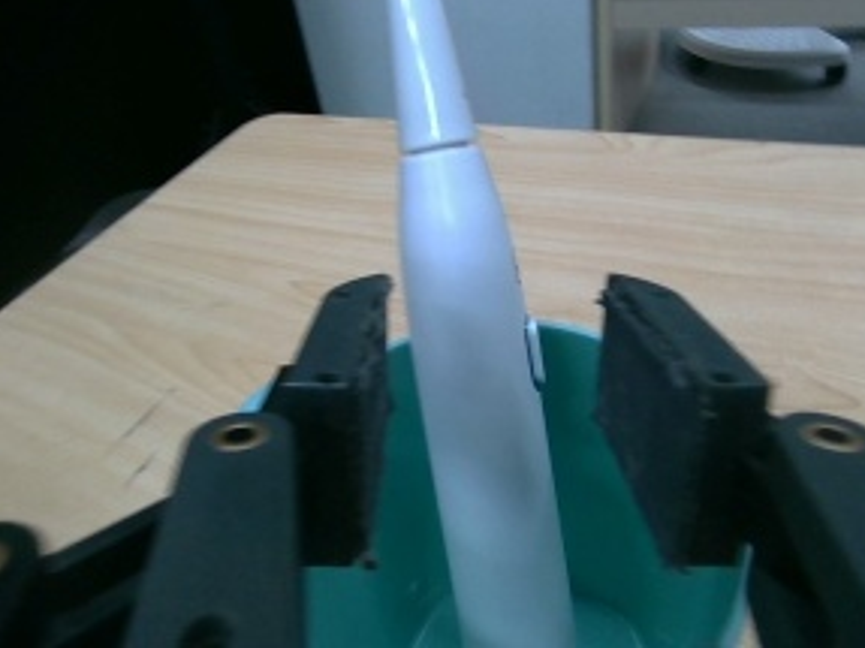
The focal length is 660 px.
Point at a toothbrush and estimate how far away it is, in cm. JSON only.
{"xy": [477, 351], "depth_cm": 12.2}
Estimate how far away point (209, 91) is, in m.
1.33
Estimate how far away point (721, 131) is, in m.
1.51
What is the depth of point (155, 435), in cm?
27.2
